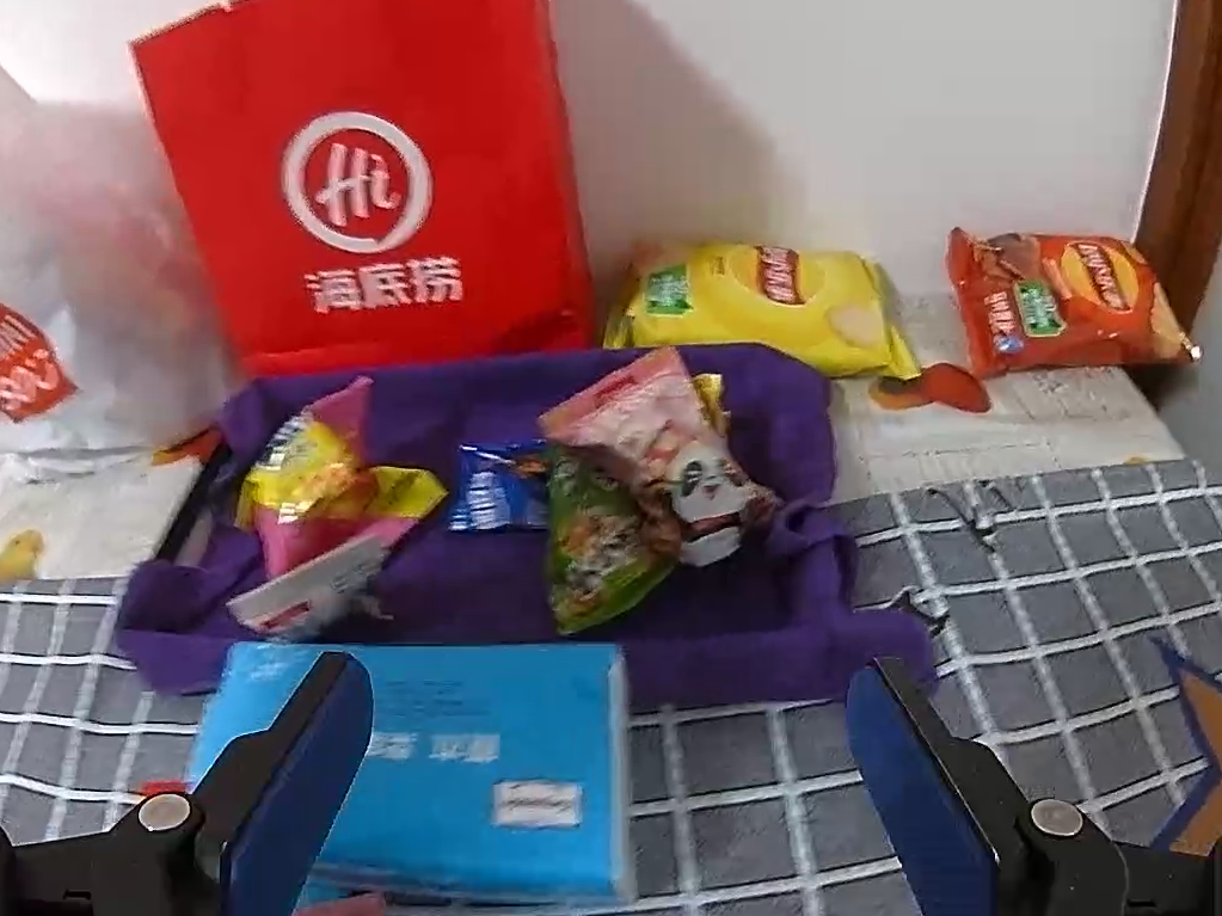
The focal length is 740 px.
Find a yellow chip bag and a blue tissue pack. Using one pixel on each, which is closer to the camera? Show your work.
Yellow chip bag: at (765, 297), depth ≈ 44.2 cm
Blue tissue pack: at (454, 769), depth ≈ 21.7 cm
Compare the depths: 21.7 < 44.2
Closer: blue tissue pack
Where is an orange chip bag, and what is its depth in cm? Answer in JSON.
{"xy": [1063, 303], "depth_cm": 43.2}
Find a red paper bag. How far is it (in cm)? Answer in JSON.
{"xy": [370, 160], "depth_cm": 35.0}
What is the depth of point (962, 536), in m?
0.34
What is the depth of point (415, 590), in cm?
34.0
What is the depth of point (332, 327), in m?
0.42
